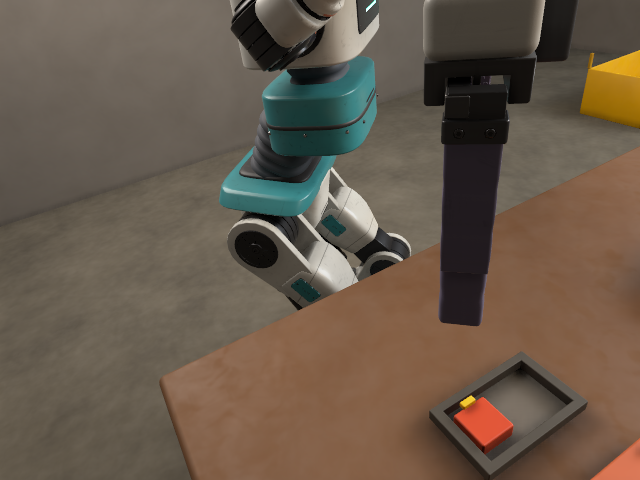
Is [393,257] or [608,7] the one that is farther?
[608,7]

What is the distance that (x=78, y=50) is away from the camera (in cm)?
243.9

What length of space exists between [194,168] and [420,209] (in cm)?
153.3

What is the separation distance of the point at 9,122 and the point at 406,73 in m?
2.669

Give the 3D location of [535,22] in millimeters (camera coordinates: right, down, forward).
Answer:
(87, -88, 184)

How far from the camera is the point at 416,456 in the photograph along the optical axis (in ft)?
1.319

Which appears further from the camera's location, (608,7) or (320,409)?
(608,7)

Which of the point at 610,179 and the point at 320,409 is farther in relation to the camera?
the point at 610,179

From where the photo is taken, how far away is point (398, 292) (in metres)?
0.579

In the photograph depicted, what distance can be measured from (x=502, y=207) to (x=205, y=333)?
4.760ft

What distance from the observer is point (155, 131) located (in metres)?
2.821

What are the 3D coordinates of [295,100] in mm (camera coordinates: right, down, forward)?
(-44, -248, 813)

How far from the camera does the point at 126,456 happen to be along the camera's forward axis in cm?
132.8

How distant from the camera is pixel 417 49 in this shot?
3512 mm

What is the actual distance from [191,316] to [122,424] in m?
0.475

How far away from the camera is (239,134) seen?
3.102 m

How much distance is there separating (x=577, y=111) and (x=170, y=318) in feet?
9.133

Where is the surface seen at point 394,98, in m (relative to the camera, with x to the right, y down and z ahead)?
(0.588, -1.117, 3.611)

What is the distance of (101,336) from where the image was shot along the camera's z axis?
1761 mm

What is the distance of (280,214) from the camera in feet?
3.062

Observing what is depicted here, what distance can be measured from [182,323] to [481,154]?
5.617 feet

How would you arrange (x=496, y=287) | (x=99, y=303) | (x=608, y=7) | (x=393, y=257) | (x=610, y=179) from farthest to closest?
(x=608, y=7) > (x=99, y=303) > (x=393, y=257) > (x=610, y=179) > (x=496, y=287)

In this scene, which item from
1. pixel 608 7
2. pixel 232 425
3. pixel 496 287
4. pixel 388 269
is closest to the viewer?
pixel 232 425
